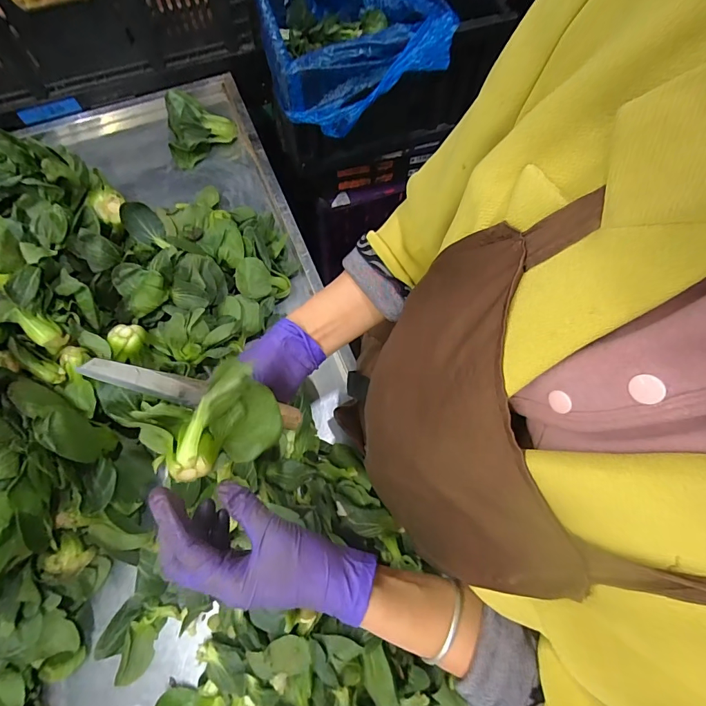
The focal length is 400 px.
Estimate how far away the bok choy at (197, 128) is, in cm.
70.4
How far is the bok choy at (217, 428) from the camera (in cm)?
33.4
